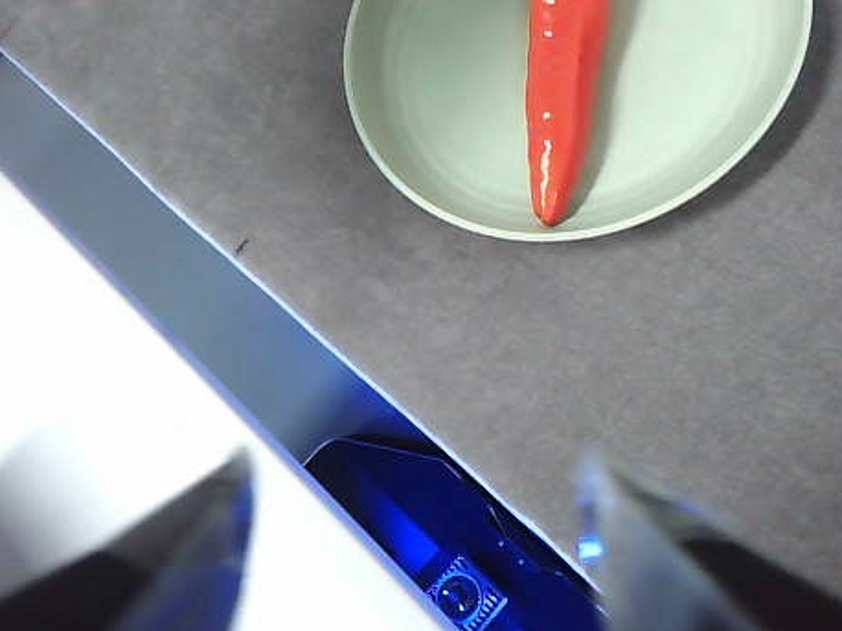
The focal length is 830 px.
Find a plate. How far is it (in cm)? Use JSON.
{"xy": [701, 80], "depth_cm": 35.2}
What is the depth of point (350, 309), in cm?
37.5
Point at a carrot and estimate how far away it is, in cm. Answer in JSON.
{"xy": [568, 41], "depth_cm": 34.6}
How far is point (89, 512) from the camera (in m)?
0.386
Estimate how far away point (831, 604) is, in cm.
8.8
